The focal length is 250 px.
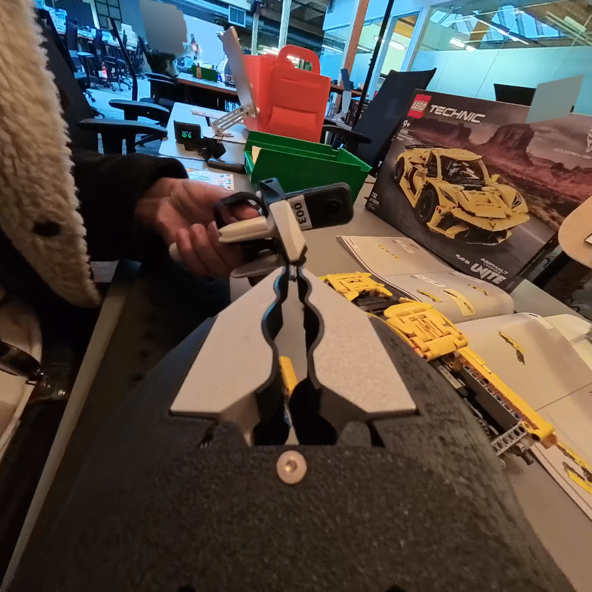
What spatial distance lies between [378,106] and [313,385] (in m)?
1.756

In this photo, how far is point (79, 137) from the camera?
31.66 inches

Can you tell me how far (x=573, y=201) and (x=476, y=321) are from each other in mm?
234

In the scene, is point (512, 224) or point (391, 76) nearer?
point (512, 224)

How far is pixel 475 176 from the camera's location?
1.499 ft

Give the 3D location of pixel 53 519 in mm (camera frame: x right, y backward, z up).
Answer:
(-118, -121, -109)

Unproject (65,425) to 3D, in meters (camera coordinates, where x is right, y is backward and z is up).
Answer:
(-0.160, -0.173, -0.090)

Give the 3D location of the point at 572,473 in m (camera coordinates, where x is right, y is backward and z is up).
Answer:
(0.248, -0.223, -0.159)

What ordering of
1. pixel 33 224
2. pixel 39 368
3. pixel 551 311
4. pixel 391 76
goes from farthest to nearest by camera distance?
pixel 391 76 > pixel 551 311 > pixel 39 368 > pixel 33 224

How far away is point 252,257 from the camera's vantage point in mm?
230

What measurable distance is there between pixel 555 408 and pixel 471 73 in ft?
18.287

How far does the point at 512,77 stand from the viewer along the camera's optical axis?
3.400 metres

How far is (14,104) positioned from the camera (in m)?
0.133

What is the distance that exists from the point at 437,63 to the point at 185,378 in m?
6.339

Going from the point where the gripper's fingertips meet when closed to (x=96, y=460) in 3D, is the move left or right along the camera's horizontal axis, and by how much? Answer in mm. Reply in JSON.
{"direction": "left", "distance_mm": 43}

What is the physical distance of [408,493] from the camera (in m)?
0.046

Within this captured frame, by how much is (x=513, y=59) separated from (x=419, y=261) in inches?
199.02

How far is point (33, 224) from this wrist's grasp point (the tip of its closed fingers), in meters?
0.190

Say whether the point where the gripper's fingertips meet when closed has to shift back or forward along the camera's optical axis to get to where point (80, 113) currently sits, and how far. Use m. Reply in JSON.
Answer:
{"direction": "forward", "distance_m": 0.770}

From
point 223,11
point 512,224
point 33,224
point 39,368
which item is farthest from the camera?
point 223,11

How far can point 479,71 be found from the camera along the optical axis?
3.735 meters

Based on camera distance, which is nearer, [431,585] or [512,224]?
[431,585]

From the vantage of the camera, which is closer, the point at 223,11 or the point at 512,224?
the point at 512,224

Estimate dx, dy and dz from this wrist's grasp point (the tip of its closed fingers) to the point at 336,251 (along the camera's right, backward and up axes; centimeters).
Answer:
(7.6, -31.0, 6.8)

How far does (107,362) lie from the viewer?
7.32 inches

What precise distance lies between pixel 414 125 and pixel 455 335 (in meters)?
0.524

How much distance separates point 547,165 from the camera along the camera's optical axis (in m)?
0.377
